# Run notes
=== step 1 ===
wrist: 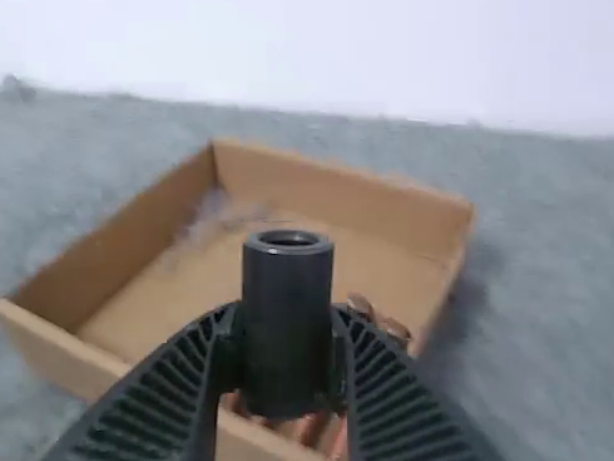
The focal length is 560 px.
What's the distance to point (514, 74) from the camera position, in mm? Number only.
431
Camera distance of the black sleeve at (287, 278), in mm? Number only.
111
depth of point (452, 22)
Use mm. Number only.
418
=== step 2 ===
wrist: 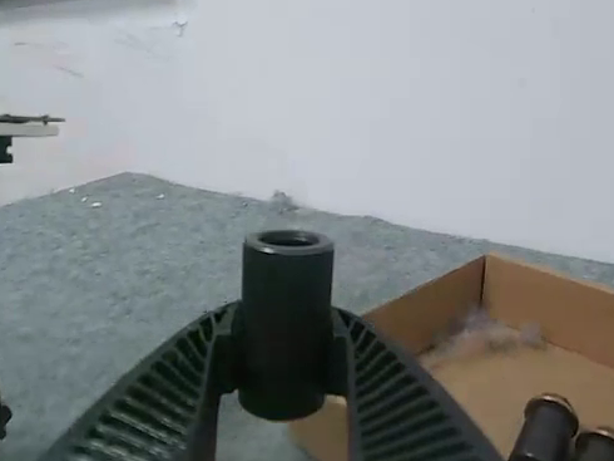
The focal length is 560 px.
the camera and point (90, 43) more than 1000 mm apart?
No.
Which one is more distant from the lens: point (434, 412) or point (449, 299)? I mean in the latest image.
point (449, 299)
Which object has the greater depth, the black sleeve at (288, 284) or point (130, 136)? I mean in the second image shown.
point (130, 136)
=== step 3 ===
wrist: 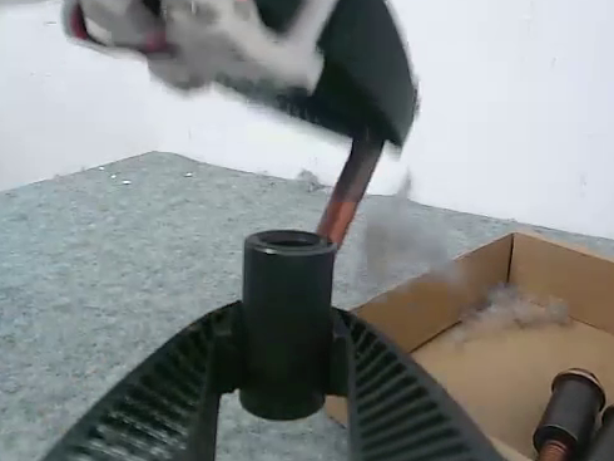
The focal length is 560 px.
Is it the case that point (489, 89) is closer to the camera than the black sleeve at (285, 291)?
No.
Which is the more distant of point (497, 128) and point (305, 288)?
point (497, 128)
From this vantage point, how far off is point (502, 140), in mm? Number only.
482
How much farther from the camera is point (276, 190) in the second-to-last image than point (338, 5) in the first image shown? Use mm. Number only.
201
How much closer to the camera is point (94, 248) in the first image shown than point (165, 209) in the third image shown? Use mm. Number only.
238
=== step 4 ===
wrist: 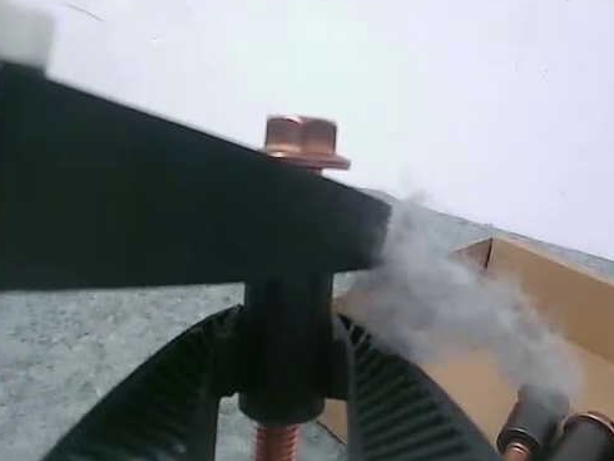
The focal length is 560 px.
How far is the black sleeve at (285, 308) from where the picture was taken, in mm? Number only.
115
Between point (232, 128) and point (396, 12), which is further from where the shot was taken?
point (232, 128)
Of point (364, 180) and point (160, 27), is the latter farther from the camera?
Yes.
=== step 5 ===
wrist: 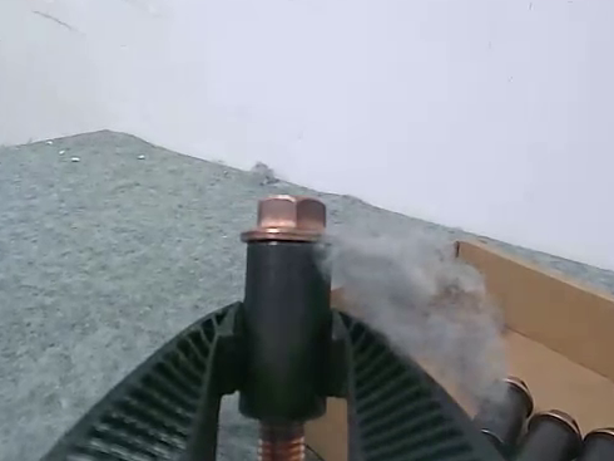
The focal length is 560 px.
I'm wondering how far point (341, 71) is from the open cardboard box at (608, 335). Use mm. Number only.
341
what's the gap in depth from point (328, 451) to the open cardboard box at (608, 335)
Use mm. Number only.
62
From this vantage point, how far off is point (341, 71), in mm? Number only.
536
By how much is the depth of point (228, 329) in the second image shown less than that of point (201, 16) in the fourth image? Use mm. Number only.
531
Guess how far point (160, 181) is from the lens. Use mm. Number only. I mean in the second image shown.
738
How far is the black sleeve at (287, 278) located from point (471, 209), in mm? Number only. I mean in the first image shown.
204
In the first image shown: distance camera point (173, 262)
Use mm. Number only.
333
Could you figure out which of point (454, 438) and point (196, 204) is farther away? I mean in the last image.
point (196, 204)
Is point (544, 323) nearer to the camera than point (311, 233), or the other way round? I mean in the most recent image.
point (311, 233)
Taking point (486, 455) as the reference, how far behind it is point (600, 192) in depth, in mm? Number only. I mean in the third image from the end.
366
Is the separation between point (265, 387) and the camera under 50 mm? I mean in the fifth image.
No.
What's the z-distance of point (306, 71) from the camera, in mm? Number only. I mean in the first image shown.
475
